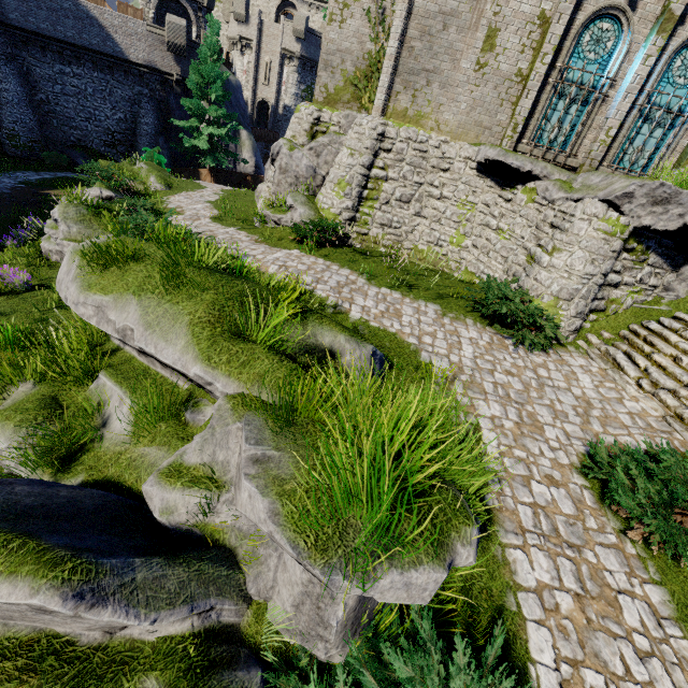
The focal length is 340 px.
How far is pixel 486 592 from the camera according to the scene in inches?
149

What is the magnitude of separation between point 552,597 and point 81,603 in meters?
4.58

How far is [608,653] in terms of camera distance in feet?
11.8

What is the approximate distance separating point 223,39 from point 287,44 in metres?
10.8

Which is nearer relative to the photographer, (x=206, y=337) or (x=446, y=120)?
(x=206, y=337)

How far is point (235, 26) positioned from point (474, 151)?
44.2 meters

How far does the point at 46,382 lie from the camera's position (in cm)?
631

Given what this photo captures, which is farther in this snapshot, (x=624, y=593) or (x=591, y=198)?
(x=591, y=198)

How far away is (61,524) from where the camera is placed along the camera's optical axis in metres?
2.88

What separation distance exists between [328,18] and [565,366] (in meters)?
16.1

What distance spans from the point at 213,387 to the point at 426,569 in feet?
9.85

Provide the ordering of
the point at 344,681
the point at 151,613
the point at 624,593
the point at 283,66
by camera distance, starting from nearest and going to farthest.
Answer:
the point at 151,613 < the point at 344,681 < the point at 624,593 < the point at 283,66

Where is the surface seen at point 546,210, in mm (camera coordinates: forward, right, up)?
(10453, 6158, 4067)

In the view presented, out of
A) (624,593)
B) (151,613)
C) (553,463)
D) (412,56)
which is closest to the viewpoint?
(151,613)

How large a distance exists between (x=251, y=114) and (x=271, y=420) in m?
51.0

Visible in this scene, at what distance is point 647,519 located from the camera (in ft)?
14.8

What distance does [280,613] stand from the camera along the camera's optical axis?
300cm

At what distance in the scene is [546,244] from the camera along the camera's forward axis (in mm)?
9773

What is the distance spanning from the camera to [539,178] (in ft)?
35.4

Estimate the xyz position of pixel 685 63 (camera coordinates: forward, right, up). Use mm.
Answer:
(11000, 10914, 8955)

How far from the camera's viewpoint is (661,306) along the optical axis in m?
9.72

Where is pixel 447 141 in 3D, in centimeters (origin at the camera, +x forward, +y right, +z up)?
(1270, 383, 748)

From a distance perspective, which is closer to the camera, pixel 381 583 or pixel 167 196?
pixel 381 583
